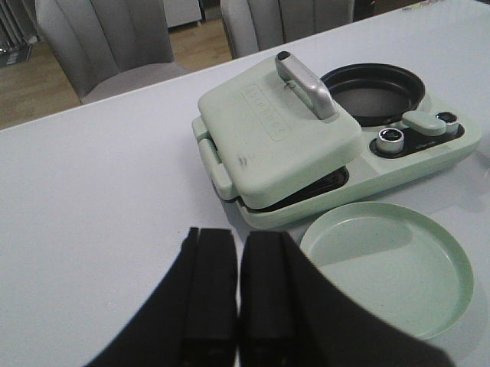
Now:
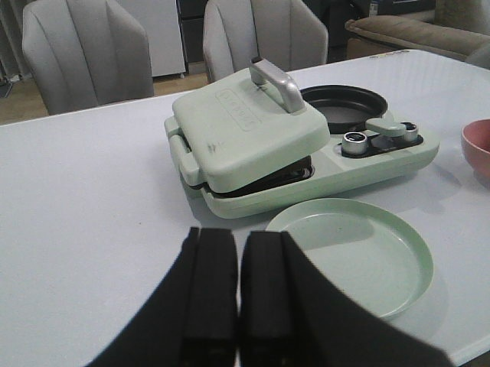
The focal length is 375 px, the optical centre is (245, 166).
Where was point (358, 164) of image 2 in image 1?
[394, 165]
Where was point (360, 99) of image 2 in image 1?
[394, 79]
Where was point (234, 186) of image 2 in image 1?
[268, 202]
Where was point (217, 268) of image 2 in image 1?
on the gripper
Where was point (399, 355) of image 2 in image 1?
on the gripper
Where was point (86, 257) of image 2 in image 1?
[131, 270]
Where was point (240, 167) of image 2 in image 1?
[273, 185]
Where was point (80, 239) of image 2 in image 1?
[123, 250]
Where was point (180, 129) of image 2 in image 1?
[208, 133]
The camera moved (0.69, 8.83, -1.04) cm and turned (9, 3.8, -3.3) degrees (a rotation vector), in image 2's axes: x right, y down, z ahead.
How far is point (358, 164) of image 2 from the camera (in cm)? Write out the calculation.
Match in image 1: (394, 165)
Lens distortion: small
Corrected for the turn = (394, 165) rotated by (-9, -3.8, 3.3) degrees = (366, 232)
Disparity in y = 232 - 164 = 68 px
Pixels from centre = 232 - 166 = 66 px
Depth = (focal length × move down - pixels from centre × move ahead) / disparity = (375 × 8.83 - 66 × (-1.04)) / 68 = (3311.25 - (-68.64)) / 68 = 3379.89 / 68 = 49.7 cm
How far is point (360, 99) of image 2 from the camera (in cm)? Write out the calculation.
Match in image 1: (394, 79)
Lens distortion: small
Corrected for the turn = (394, 79) rotated by (-9, -3.8, 3.3) degrees = (366, 148)
Disparity in y = 148 - 99 = 49 px
Pixels from centre = 148 - 166 = -18 px
Depth = (focal length × move down - pixels from centre × move ahead) / disparity = (375 × 8.83 - (-18) × (-1.04)) / 49 = (3311.25 - 18.72) / 49 = 3292.53 / 49 = 67.2 cm
